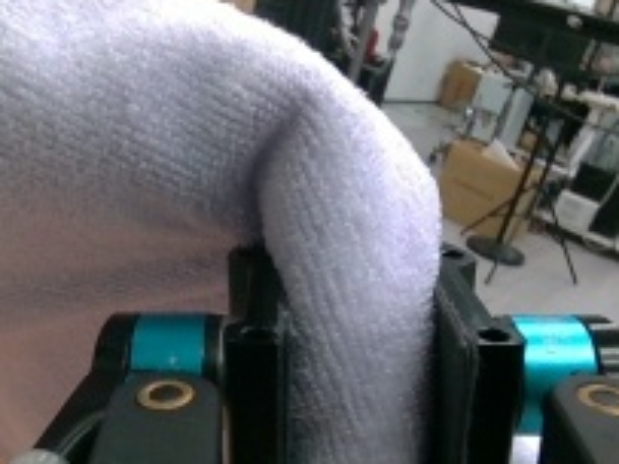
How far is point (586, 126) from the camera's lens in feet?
12.060

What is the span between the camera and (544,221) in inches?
136.06

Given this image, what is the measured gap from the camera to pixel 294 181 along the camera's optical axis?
8.3cm

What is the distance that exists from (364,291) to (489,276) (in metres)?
2.752

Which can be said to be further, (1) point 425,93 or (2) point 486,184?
(1) point 425,93

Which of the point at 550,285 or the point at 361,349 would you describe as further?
the point at 550,285

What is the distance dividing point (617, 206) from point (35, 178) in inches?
150.57

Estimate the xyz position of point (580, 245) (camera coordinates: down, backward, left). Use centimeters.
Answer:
(7.4, -344.9, -138.6)

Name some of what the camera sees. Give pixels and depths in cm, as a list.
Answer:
- towel [13, 181]: 8.2 cm

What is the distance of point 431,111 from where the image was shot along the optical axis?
17.564 feet

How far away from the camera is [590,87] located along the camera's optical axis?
12.847ft

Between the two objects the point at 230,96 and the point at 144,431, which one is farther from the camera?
the point at 230,96

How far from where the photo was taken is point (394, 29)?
411.2 cm

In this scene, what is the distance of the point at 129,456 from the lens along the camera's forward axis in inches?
2.34

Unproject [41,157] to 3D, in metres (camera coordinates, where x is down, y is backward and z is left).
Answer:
(-0.009, -0.081, 0.033)

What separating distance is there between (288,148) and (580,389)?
0.145 feet

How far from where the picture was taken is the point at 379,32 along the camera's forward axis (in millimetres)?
4232

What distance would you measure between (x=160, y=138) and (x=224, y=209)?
1.2cm
